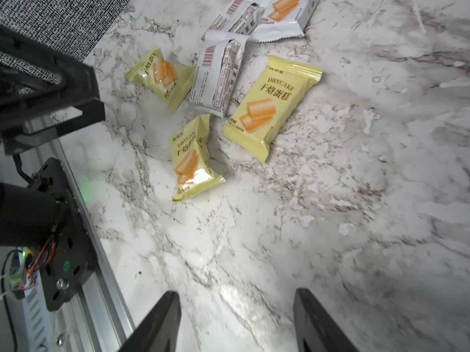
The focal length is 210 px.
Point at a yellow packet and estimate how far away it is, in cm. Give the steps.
Pixel: (287, 79)
Edges: (251, 88), (290, 114)
Apparent size = sqrt((290 - 251)^2 + (114 - 88)^2) = 47 px
True size ≈ 4.5 cm
Distance from the camera = focal length * true size / apparent size = 210 * 4.5 / 47 = 20.1 cm
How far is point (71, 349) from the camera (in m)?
0.207
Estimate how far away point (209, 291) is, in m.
0.173
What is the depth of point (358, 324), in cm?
13.0
